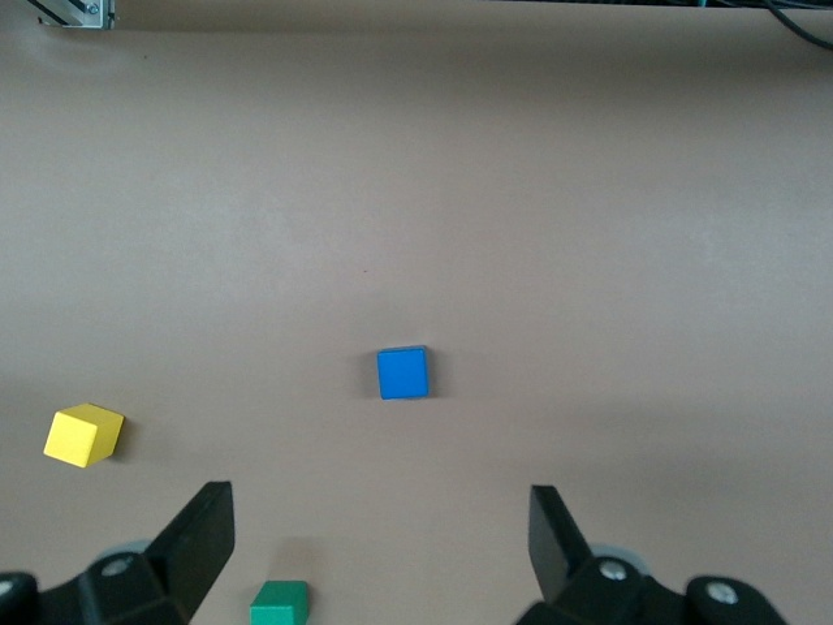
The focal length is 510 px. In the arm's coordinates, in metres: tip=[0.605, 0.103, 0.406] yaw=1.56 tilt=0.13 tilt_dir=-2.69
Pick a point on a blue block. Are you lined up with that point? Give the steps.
Blue block: pixel (401, 373)
Where the gripper would land: (426, 371)
Error right in the image ≈ -0.027 m
Error up in the image ≈ -0.001 m
Image right, in the arm's axes = (cos(yaw), sin(yaw)) = (cos(1.56), sin(1.56)) = (0.011, 1.000)
Image up, in the arm's axes = (-sin(yaw), cos(yaw)) = (-1.000, 0.011)
Move = error right · image right + error up · image up = -0.027 · (0.011, 1.000) + (-0.001) · (-1.000, 0.011) = (0.001, -0.027) m
Target = tip + move = (0.605, 0.103) + (0.001, -0.027) = (0.606, 0.076) m
Length of the move = √(0.001² + (-0.027)²) = 0.027 m
Lined up (within 0.02 m)? 0.027 ≥ 0.02, so no
